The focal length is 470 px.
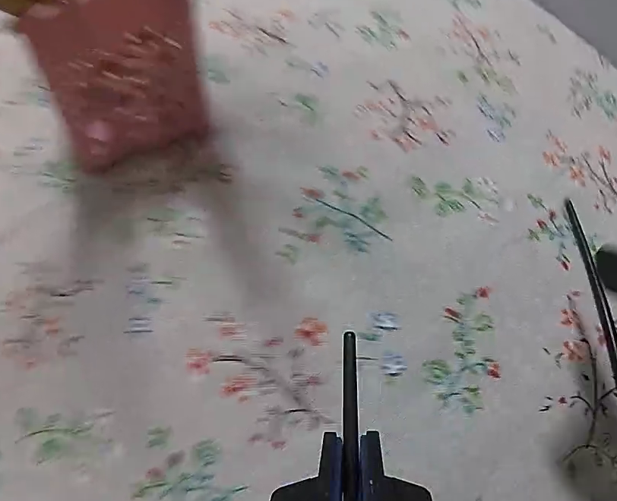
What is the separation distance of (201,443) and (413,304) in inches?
3.23

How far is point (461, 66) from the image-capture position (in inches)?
8.72

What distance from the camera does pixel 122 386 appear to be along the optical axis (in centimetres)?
13.8

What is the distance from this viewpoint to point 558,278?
0.16 metres

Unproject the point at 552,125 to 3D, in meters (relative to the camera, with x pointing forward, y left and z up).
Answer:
(0.203, -0.117, 0.066)

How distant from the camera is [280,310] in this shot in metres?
0.15

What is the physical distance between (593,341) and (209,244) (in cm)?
14.5

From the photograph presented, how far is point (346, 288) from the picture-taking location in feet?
0.51

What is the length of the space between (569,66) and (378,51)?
11.7 centimetres

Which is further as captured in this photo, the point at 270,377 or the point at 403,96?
the point at 403,96

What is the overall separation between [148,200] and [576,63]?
248mm

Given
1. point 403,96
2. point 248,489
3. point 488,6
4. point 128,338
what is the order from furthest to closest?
point 488,6 → point 403,96 → point 128,338 → point 248,489

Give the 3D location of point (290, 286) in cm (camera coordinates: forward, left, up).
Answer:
(15.7, 0.6, -1.2)

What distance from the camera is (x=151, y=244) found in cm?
16.5

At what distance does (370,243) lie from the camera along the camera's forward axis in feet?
0.54

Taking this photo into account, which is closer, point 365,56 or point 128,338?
point 128,338

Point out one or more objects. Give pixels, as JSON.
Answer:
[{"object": "pink perforated plastic holder", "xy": [127, 65]}, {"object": "thin black chopstick", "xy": [349, 384]}]

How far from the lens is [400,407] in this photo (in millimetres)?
136
